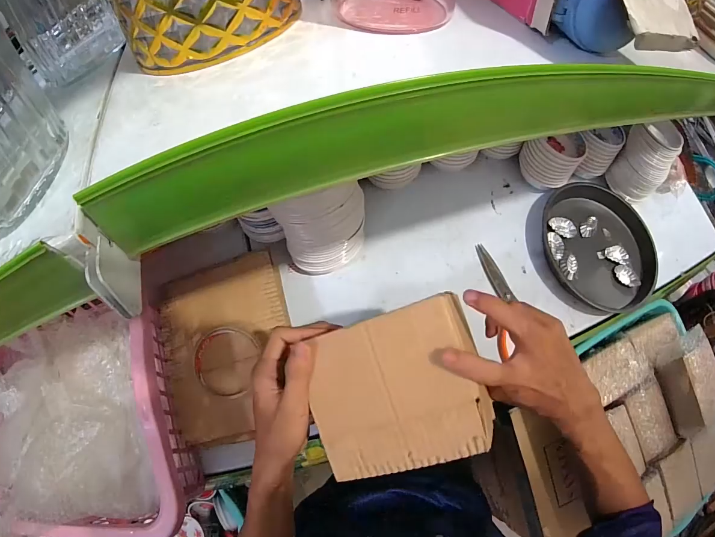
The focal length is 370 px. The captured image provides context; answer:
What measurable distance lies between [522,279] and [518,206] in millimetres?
123

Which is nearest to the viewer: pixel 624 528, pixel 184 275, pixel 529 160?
pixel 624 528

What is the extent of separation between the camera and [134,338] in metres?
0.314

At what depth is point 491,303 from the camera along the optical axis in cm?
25.0

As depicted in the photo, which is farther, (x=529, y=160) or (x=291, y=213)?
(x=529, y=160)

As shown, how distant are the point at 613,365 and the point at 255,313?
1.793ft

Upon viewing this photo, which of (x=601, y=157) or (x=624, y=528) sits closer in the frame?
(x=624, y=528)

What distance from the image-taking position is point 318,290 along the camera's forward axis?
1.570ft

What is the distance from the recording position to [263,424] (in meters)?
0.279

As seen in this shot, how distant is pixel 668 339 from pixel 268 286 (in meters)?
0.679

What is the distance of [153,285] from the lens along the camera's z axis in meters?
0.429

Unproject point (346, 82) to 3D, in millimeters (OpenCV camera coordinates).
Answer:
(-5, -74, 133)

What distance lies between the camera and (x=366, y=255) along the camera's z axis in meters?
0.500

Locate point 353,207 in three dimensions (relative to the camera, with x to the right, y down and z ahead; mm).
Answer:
(-5, -69, 415)

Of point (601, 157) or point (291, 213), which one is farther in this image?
point (601, 157)

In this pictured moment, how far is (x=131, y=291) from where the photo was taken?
0.472 feet

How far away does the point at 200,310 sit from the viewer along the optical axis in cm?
41.5

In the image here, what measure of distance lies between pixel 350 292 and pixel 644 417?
1.729 feet

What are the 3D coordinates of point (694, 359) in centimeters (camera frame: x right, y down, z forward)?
(53.2, 14.4, 38.7)

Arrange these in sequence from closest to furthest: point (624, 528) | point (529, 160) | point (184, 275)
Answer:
point (624, 528)
point (184, 275)
point (529, 160)

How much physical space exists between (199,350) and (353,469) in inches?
8.96

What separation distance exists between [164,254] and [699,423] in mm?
865

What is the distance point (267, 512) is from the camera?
289 millimetres
